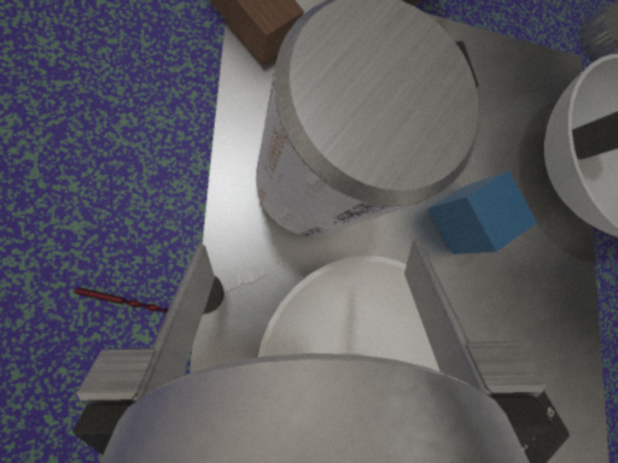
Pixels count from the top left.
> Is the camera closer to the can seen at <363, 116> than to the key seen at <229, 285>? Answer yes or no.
Yes.
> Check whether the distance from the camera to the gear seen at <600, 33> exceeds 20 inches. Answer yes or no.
No.
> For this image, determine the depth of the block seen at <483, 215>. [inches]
Roughly 7.2 inches.
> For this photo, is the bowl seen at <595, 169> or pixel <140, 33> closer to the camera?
Pixel <140, 33>.
